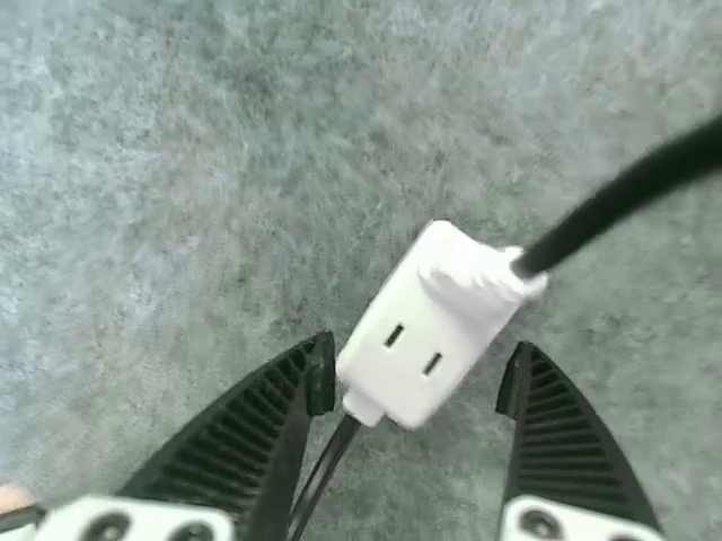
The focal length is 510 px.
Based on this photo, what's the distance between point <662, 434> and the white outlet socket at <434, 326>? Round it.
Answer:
Approximately 8 cm.
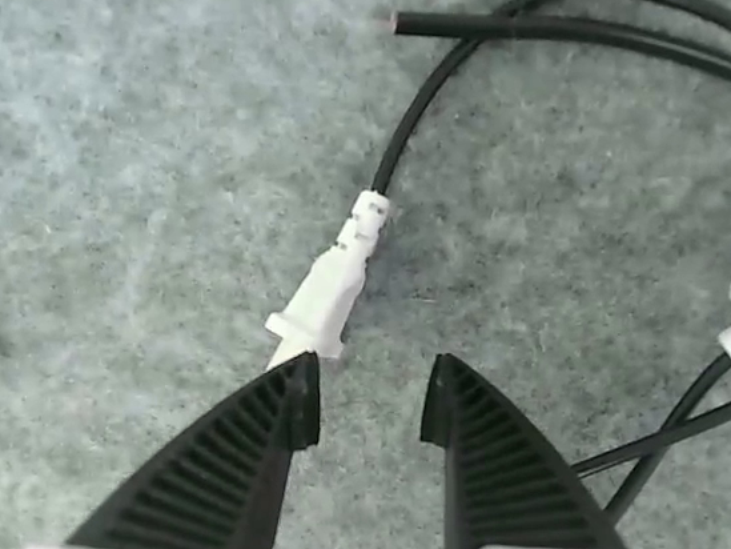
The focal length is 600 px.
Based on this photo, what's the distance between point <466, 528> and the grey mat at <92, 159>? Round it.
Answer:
Approximately 12 cm.
